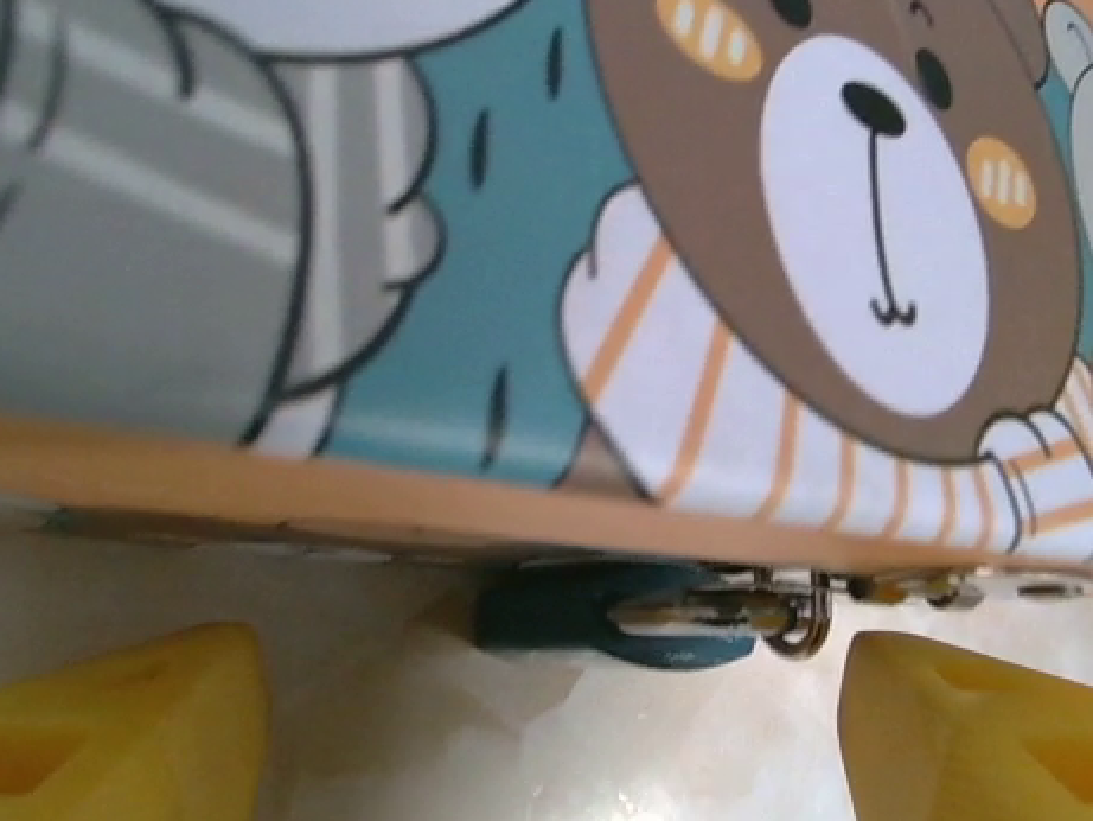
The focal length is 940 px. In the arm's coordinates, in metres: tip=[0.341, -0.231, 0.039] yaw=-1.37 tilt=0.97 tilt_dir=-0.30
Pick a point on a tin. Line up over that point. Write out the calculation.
Tin: pixel (518, 231)
Where the gripper would land: (437, 675)
Gap right in the picture: about -0.036 m (measured in the arm's xy plane; from this camera angle, the point appears right of the landing spot)
Gap up in the picture: about 0.021 m
Picture right, in the arm's axes = (cos(yaw), sin(yaw)) = (cos(-1.37), sin(-1.37)) = (0.199, -0.980)
Picture up, in the arm's axes = (-sin(yaw), cos(yaw)) = (0.980, 0.199)
Move = gap right * picture right + gap up * picture up = -0.036 * (0.199, -0.980) + 0.021 * (0.980, 0.199) = (0.013, 0.039) m
New position = tip + move = (0.341, -0.231) + (0.013, 0.039) = (0.354, -0.192) m
Distance to move = sqrt(0.013^2 + 0.039^2) = 0.041 m
Already lined up (within 0.02 m)? 0.041 >= 0.02, so no
